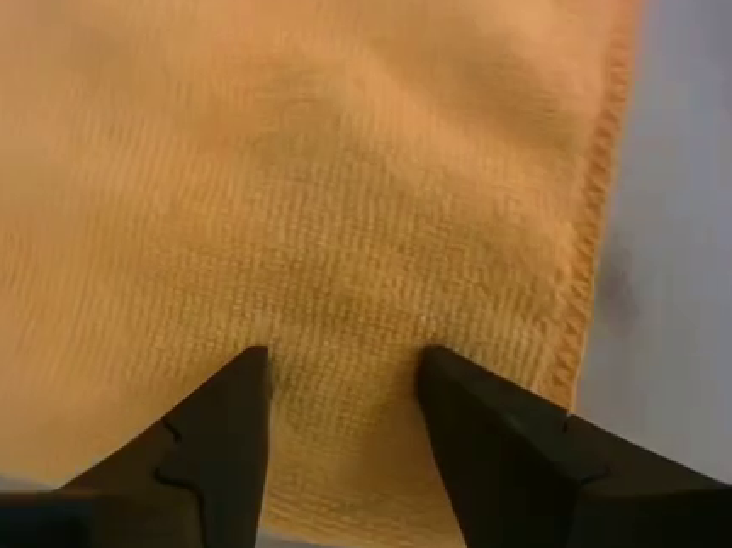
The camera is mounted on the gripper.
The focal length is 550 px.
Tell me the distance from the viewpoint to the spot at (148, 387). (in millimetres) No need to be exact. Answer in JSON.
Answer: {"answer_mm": 104}
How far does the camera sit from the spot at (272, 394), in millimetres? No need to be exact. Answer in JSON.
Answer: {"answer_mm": 105}
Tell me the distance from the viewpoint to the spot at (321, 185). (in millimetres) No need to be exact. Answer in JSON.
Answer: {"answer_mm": 108}
